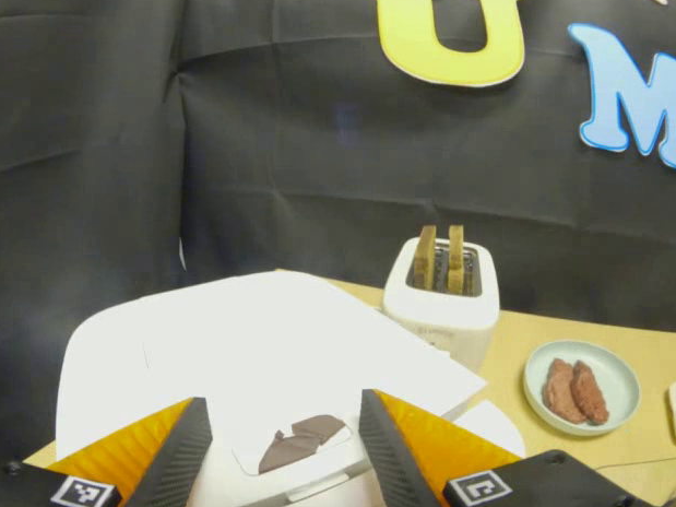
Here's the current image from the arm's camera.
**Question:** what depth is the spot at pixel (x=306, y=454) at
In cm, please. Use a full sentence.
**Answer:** The camera is separated from the spot at pixel (x=306, y=454) by 12.8 cm.

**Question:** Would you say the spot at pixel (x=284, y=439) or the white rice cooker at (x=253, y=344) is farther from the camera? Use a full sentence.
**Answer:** For the spot at pixel (x=284, y=439) versus the white rice cooker at (x=253, y=344), the deeper object is the white rice cooker at (x=253, y=344).

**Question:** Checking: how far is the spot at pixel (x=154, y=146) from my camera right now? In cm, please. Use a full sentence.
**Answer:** From the viewpoint of this photo, the spot at pixel (x=154, y=146) is 75.8 cm away.

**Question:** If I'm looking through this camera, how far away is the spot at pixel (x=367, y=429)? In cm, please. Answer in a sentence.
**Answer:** The camera's distance to the spot at pixel (x=367, y=429) comes out to 13.3 cm.

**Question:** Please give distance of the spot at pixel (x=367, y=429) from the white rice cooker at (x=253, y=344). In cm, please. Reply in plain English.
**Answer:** Straight-line distance, the spot at pixel (x=367, y=429) to the white rice cooker at (x=253, y=344): 12.5 cm.

